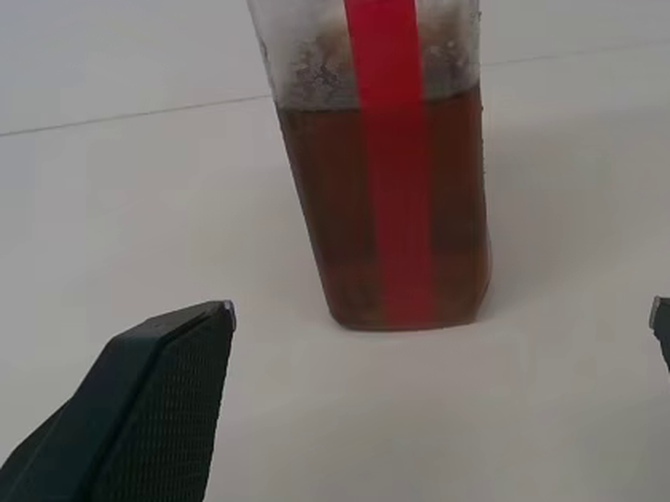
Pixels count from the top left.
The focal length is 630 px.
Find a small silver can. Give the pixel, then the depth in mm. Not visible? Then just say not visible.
not visible
What distance separates the surface at (409, 453) from the camera?
It's 129 mm away.
How far does the reddish-brown drink near (385, 233) lie from the point of view of this shot? Not visible? Then just say not visible.
Maybe 146 mm.
Looking at this photo, what's the depth of the surface at (271, 21)?
125 mm or so.
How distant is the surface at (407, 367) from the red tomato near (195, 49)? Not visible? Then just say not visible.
not visible
